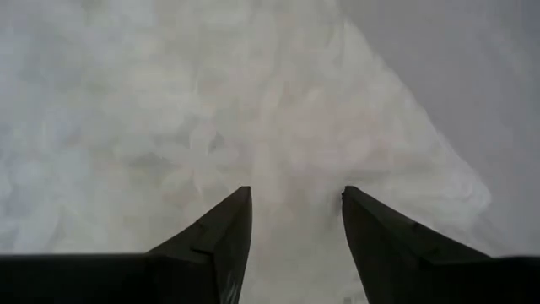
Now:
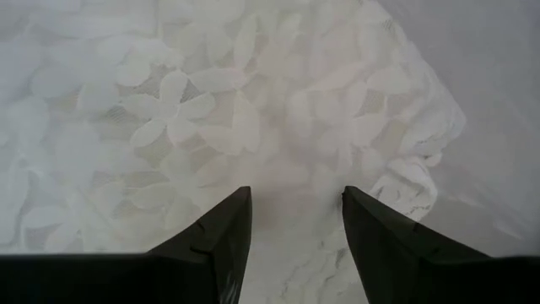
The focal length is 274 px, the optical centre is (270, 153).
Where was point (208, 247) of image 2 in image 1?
on the gripper
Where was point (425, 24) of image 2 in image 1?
[433, 91]
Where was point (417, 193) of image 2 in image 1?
hidden
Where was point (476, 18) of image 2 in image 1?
[479, 87]
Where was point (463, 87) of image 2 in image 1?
[466, 148]
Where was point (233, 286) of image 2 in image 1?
on the gripper
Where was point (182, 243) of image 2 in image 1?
on the gripper
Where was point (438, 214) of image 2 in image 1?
hidden
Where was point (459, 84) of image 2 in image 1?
[462, 146]
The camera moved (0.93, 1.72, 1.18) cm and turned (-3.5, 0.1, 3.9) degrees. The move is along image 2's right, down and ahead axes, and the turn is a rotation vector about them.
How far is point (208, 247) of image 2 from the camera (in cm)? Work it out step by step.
Match in image 1: it moves with the camera, so can't triangulate
Estimated depth ≈ 6.1 cm
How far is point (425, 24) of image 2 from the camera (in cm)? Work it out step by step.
Match in image 1: (433, 91)
Lens distortion: small
With the camera's turn undone = (433, 91) rotated by (3.5, -0.1, -3.9) degrees = (430, 62)
Parallax in y = 62 - 24 = 38 px
Pixels from centre = 62 - 153 = -91 px
Depth = (focal length × move down - pixels from centre × move ahead) / parallax = (274 × 1.72 - (-91) × 1.18) / 38 = (471.28 - (-107.38)) / 38 = 578.66 / 38 = 15.2 cm
